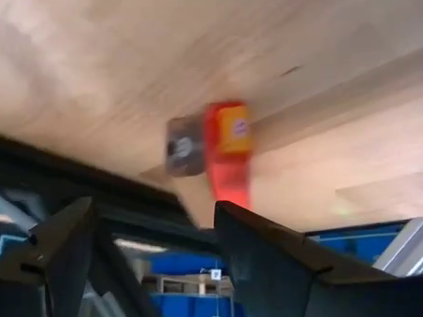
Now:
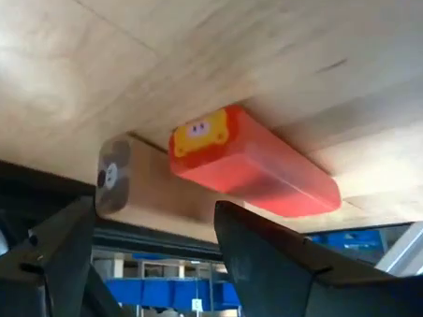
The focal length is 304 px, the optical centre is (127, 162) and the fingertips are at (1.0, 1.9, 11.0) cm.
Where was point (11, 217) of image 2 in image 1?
[53, 196]
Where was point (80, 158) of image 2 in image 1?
[105, 148]
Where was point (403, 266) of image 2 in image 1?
[399, 264]
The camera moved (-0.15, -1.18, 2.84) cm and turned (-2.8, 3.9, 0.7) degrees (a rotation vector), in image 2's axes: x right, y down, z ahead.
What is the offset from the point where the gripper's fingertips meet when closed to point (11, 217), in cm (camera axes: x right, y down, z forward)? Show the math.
In image 1: (53, 196)
Lens distortion: small
Without the rotation = (53, 196) rotated by (2.8, -3.9, -0.7) degrees = (31, 183)
Disparity in y = 183 − 217 = -34 px
Pixels from centre = 183 − 162 = 21 px
Depth = (focal length × move down − pixels from centre × move ahead) ÷ disparity = (304 × (-1.18) − 21 × 2.84) ÷ (-34) = (-358.72 − 59.64) ÷ (-34) = -418.36 ÷ (-34) = 12.3 cm
Right of the camera = (x − centre x) × depth ÷ focal length = (11 − 127) × 12.3 ÷ 304 = -4.7 cm
Down from the camera = (y − centre y) × depth ÷ focal length = (217 − 162) × 12.3 ÷ 304 = 2.2 cm
Offset = (right, down, depth) − fingertips = (-4.7, 2.2, 12.3) − (1.0, 1.9, 11.0) = (-5.7, 0.3, 1.3) cm
Is that point where the fingertips would close? no
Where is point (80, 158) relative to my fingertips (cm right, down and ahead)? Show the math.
In image 1: (105, 148)
Lens distortion: small
Without the rotation = (105, 148) rotated by (2.8, -3.9, -0.7) degrees = (84, 133)
Disparity in y = 133 − 158 = -25 px
Pixels from centre = 133 − 162 = -29 px
Depth = (focal length × move down − pixels from centre × move ahead) ÷ disparity = (304 × (-1.18) − (-29) × 2.84) ÷ (-25) = (-358.72 − (-82.36)) ÷ (-25) = -276.36 ÷ (-25) = 11.1 cm
Right of the camera = (x − centre x) × depth ÷ focal length = (80 − 127) × 11.1 ÷ 304 = -1.7 cm
Down from the camera = (y − centre y) × depth ÷ focal length = (158 − 162) × 11.1 ÷ 304 = -0.1 cm
Offset = (right, down, depth) − fingertips = (-1.7, -0.1, 11.1) − (1.0, 1.9, 11.0) = (-2.7, -2.0, 0.1) cm
Is that point where the fingertips would close? no
